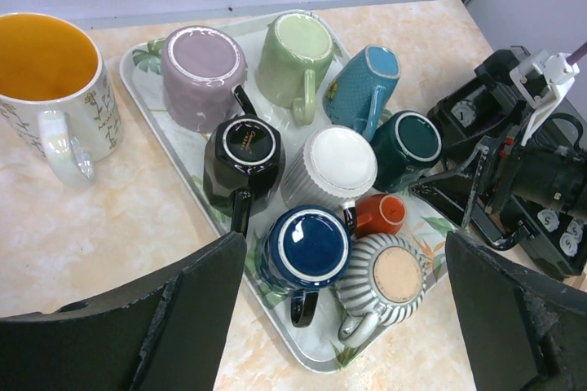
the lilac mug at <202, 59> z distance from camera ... 0.362 metres
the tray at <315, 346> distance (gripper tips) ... 0.287 metres
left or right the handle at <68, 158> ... Left
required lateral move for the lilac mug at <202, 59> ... Left
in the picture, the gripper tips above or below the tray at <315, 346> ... Above
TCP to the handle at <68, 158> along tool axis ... 0.122 metres
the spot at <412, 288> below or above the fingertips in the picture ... Below
